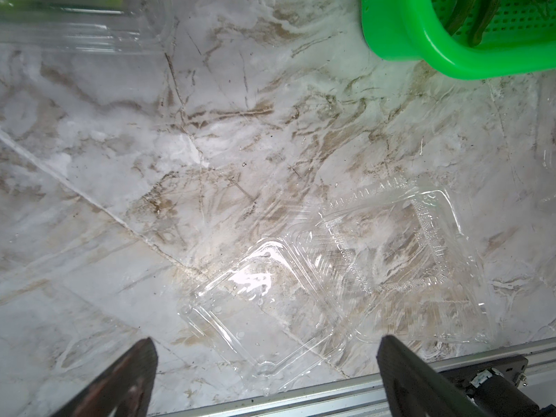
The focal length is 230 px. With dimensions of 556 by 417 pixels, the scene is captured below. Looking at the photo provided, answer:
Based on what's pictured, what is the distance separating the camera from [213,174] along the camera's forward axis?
22.2cm

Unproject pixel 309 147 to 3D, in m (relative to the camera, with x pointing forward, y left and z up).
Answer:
(0.242, -0.032, 0.058)

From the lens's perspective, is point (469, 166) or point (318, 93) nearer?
point (318, 93)

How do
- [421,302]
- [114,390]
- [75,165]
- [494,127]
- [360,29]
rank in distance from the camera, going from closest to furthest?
[114,390] < [75,165] < [360,29] < [494,127] < [421,302]

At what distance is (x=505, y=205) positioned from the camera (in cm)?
33.6

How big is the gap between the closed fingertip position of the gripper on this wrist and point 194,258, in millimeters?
163

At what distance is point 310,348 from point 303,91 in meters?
0.286

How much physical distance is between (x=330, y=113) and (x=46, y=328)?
1.109 ft

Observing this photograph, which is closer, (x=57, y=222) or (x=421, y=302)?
(x=57, y=222)

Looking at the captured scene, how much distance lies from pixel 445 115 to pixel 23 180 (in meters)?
0.415

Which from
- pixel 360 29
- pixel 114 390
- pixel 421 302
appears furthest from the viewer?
pixel 421 302

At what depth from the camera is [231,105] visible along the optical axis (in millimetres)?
213

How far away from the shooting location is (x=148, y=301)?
0.759 feet

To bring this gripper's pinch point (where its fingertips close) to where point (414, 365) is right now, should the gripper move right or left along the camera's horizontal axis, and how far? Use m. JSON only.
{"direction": "right", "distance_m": 0.048}

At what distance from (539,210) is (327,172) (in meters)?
0.344

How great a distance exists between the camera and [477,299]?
368mm

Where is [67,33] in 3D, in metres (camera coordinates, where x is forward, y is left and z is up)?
(0.171, 0.157, 0.122)

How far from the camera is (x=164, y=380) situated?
0.255m

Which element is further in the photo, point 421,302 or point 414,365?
point 421,302

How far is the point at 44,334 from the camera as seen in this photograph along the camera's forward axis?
0.212m

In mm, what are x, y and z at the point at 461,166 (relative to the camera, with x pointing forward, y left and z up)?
(300, -226, 48)

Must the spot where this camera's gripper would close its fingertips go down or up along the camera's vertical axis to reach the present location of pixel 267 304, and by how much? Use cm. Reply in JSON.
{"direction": "down", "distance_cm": 5.2}

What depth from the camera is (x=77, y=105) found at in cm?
18.2

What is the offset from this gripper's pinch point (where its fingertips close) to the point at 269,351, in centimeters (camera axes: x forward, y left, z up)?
(19.2, 0.7, -11.3)

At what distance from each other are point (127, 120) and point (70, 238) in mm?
111

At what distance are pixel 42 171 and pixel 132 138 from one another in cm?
7.4

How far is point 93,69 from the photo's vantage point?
180 mm
